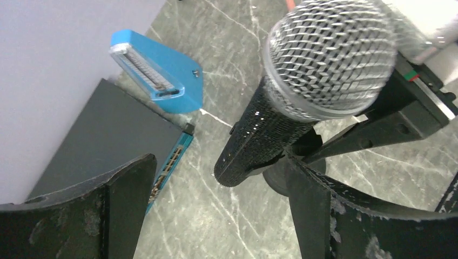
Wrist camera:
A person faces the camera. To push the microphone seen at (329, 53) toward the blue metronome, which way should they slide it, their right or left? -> right
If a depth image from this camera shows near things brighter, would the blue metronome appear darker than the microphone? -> yes
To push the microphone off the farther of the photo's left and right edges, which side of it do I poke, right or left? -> right
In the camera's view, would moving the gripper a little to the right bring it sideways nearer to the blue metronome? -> no
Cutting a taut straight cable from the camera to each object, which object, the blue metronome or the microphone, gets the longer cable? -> the blue metronome
